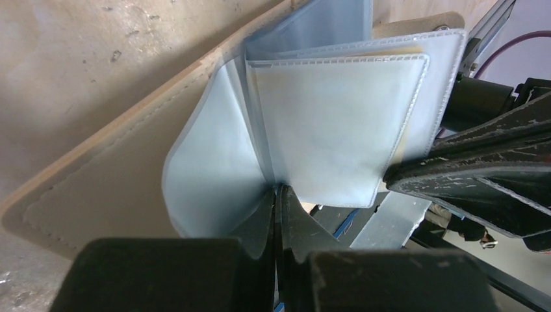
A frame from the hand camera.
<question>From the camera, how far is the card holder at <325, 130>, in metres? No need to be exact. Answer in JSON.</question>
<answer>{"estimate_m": 0.11}</answer>
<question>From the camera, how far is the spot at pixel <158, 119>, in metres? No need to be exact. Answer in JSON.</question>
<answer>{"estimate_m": 0.09}</answer>
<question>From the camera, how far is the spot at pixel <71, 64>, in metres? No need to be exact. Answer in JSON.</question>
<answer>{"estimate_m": 0.06}</answer>
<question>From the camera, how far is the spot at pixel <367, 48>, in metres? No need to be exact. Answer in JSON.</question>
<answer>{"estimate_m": 0.08}</answer>
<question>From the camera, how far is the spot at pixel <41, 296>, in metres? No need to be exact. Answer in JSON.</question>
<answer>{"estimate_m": 0.08}</answer>
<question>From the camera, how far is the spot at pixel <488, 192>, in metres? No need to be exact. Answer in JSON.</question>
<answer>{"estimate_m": 0.13}</answer>
